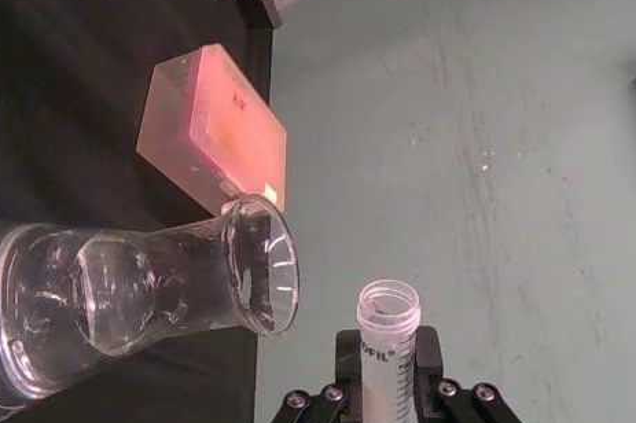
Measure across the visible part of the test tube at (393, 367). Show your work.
True span ≈ 1.4 cm
Edge pixels: (361, 367), (414, 367)
Apparent span = 414 - 361 = 53 px
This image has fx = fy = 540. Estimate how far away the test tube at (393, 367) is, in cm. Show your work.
Distance = focal length · true span / apparent span = 540 · 1.4 / 53 = 14.3 cm
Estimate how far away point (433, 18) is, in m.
1.038
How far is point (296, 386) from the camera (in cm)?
77.8
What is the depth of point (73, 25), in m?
0.325
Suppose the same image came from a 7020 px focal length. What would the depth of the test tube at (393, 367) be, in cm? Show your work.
Distance = focal length · true span / apparent span = 7020 · 1.4 / 53 = 185.4 cm
